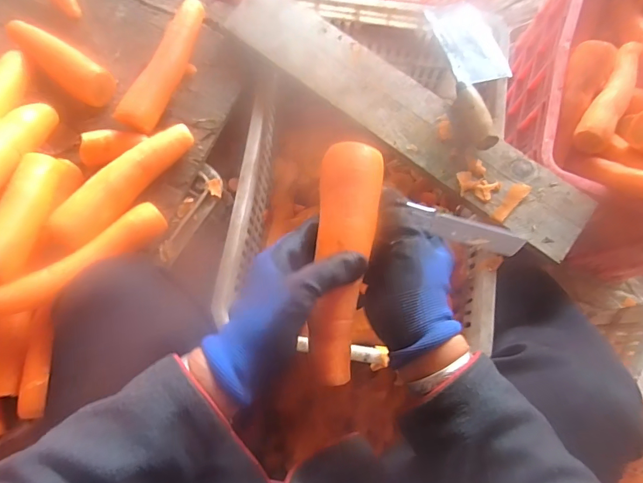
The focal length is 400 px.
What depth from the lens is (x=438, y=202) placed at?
2.114 feet

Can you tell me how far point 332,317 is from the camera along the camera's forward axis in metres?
0.330

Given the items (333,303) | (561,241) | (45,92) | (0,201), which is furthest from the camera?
(45,92)

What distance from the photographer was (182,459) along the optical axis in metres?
0.268

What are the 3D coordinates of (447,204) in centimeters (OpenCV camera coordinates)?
(20.0, -5.8, 63.8)

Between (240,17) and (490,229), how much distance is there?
1.524 feet

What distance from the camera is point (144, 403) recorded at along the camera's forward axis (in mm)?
268

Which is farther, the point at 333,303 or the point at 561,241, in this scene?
the point at 561,241

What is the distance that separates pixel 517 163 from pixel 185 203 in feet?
1.457

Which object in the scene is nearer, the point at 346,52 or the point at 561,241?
the point at 561,241

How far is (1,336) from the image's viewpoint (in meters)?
0.456

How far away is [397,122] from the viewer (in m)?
0.544

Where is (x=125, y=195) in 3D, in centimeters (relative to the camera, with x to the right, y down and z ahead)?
(-23.9, -5.5, 50.2)

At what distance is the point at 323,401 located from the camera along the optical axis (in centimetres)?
70.4

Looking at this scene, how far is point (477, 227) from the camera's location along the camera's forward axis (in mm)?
357

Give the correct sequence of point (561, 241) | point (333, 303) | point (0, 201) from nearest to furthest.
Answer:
1. point (333, 303)
2. point (0, 201)
3. point (561, 241)

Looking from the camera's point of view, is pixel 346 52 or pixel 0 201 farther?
pixel 346 52

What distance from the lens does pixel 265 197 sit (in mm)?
649

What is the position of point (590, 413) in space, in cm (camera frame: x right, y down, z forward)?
(22.5, 14.4, 33.2)

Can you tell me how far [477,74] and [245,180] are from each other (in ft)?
1.142

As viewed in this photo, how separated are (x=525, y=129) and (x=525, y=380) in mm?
433

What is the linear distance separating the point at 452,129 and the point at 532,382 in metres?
0.332

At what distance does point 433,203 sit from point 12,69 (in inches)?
24.18
